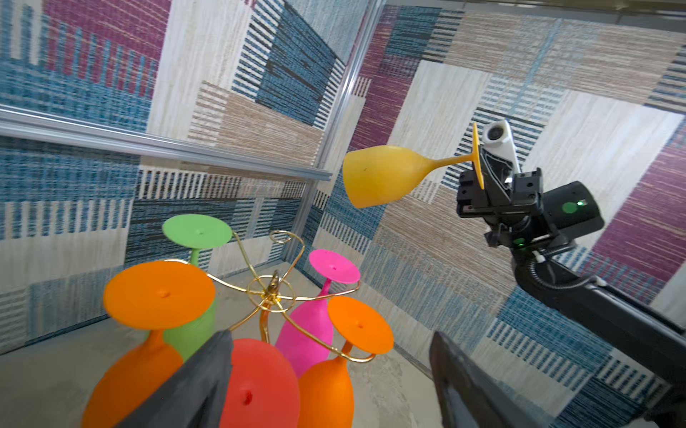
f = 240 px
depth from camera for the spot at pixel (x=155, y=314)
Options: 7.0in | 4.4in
7.0in
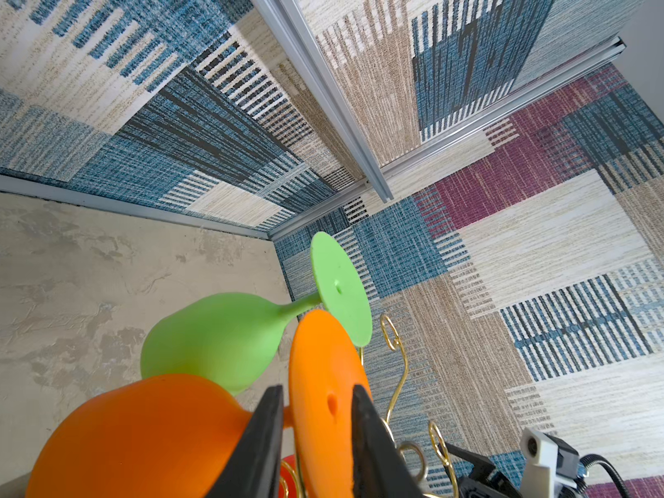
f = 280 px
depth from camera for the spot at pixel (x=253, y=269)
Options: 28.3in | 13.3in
28.3in
